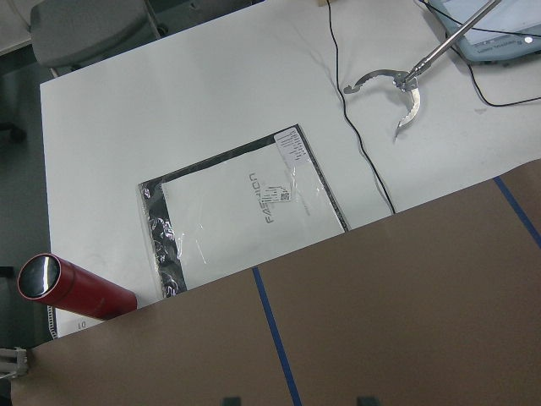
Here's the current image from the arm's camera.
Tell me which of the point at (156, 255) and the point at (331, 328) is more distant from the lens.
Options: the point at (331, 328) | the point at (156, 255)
the point at (156, 255)
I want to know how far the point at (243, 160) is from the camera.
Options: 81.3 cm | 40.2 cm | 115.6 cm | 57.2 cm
81.3 cm
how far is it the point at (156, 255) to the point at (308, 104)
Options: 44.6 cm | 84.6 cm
44.6 cm
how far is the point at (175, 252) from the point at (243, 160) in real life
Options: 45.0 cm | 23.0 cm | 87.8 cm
23.0 cm
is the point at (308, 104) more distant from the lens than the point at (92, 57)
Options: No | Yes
No
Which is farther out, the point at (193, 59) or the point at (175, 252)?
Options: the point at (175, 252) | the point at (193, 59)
the point at (193, 59)
